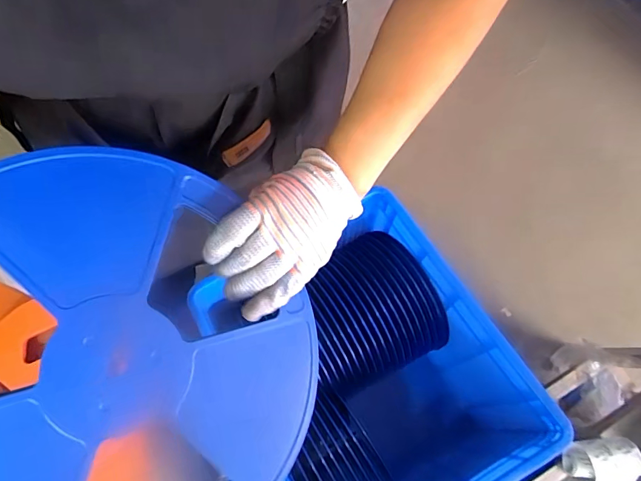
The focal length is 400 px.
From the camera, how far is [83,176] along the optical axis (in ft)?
0.968

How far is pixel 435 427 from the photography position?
96.1 centimetres

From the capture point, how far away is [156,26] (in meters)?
0.203

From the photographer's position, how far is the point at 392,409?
100.4 centimetres

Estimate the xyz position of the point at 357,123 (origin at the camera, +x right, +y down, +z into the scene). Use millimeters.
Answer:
(28, -96, 354)

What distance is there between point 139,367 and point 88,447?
0.062 m

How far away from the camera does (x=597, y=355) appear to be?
3.476 feet

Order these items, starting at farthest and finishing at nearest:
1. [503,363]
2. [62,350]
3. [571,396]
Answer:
[571,396] → [503,363] → [62,350]

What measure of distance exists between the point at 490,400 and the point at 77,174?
2.838 feet

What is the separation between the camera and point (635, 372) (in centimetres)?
101.7

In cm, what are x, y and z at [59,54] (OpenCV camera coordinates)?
(-14.3, -10.0, 21.5)

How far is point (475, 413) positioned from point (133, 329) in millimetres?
881

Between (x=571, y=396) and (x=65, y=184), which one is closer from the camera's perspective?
(x=65, y=184)

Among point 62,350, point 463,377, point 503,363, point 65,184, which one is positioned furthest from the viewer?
point 463,377

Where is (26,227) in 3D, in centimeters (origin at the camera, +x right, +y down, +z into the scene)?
(-21.0, -0.8, 26.5)

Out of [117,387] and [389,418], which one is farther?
[389,418]

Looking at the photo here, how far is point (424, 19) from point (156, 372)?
33.3cm

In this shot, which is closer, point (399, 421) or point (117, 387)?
point (117, 387)

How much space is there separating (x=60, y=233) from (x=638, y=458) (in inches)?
34.55

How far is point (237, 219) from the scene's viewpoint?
1.005 ft

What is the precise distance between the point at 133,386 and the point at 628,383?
123.6cm

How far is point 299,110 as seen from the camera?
0.417 m

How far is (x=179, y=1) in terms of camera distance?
0.192 meters
